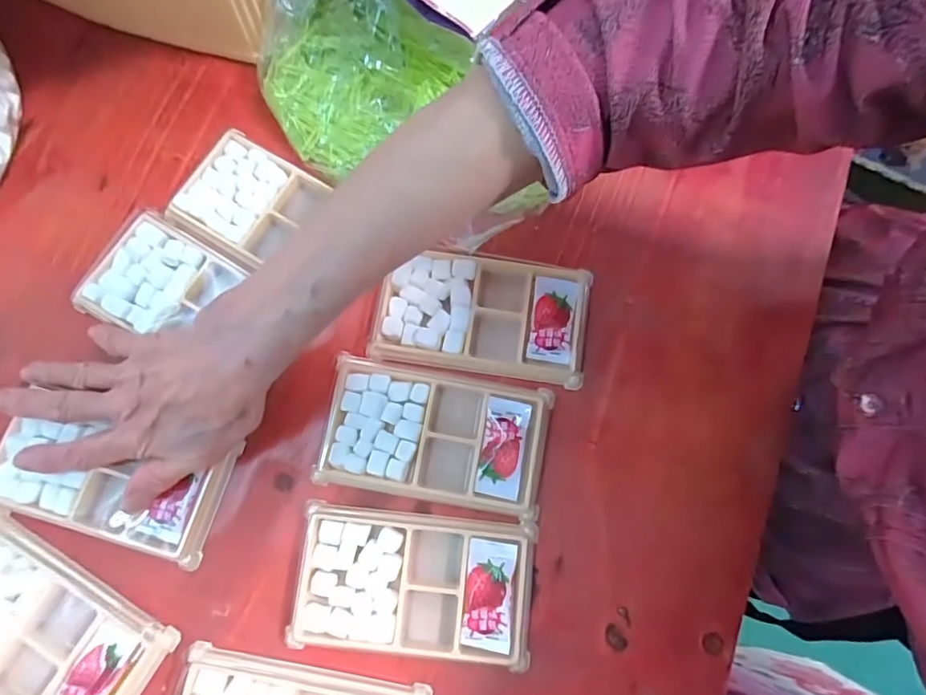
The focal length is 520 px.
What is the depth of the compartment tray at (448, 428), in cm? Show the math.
Opposite edges: (328, 415), (541, 458)
Physical span ≈ 13.4 cm
Span in pixels = sqrt((541 - 328)^2 + (458 - 415)^2) = 217 px
Depth = focal length * physical span / span in pixels = 520 * 13.4 / 217 = 32.1 cm
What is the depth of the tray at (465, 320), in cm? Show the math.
Opposite edges: (377, 300), (584, 333)
Physical span ≈ 13.6 cm
Span in pixels = sqrt((584 - 377)^2 + (333 - 300)^2) = 210 px
Depth = focal length * physical span / span in pixels = 520 * 13.6 / 210 = 33.7 cm
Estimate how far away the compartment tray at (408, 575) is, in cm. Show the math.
Opposite edges: (298, 573), (531, 597)
Physical span ≈ 13.6 cm
Span in pixels = sqrt((531 - 298)^2 + (597 - 573)^2) = 234 px
Depth = focal length * physical span / span in pixels = 520 * 13.6 / 234 = 30.2 cm
